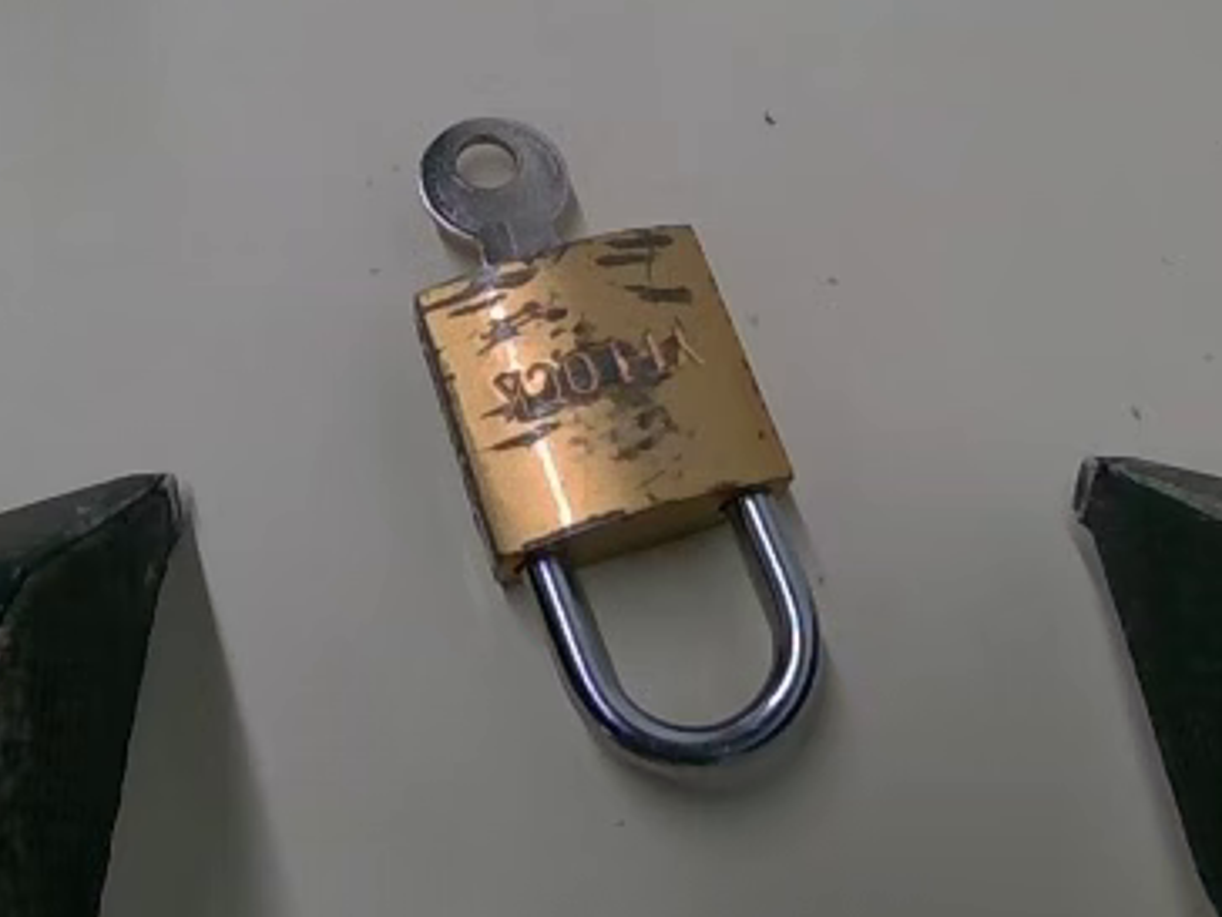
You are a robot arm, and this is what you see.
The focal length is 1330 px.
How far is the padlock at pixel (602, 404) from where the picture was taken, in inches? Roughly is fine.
Approximately 4 inches.

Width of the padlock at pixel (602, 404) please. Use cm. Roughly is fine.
2 centimetres

